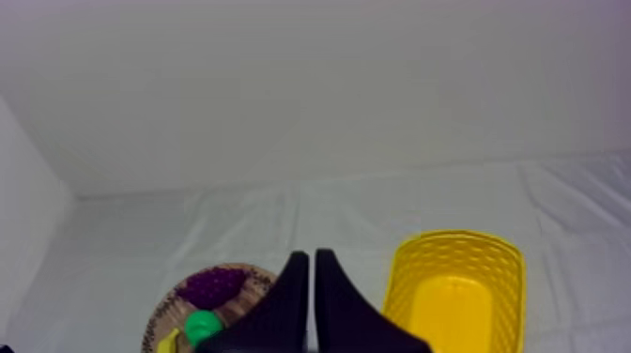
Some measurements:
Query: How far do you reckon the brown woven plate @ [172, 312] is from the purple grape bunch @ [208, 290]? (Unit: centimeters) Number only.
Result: 10.3
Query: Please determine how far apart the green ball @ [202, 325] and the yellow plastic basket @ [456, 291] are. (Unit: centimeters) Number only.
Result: 38.9
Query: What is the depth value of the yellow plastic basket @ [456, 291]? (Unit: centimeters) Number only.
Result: 50.8
